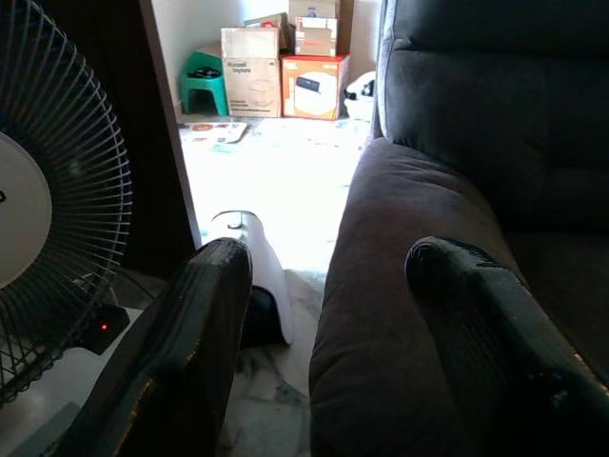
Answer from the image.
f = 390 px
Pixel <392, 344> vs pixel <448, 228>: is the first one nearer the camera?

Yes.

Tell me the distance from the viewpoint to pixel <282, 367>. (in centimeters)

About 99.3 cm.

Give me the depth of pixel <248, 413>. (in centimeters)

About 90.0 cm.

I want the one farther from the camera, pixel <74, 149> or pixel <334, 285>.

Pixel <334, 285>.

Give me the direct distance from pixel <282, 367> to pixel <448, 228>. (in centimeters)

About 65.8 cm.

